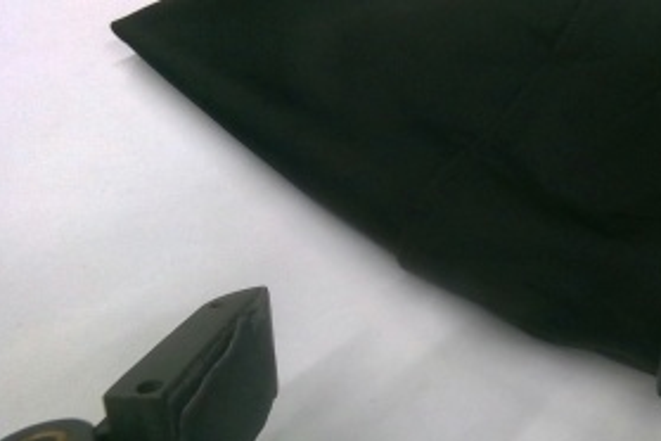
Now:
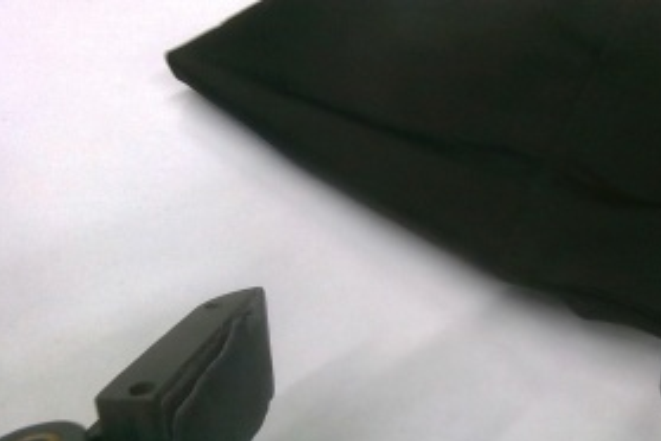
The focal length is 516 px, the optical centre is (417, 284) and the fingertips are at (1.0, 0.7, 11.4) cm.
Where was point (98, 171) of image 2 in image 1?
[61, 159]
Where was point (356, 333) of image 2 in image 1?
[341, 331]
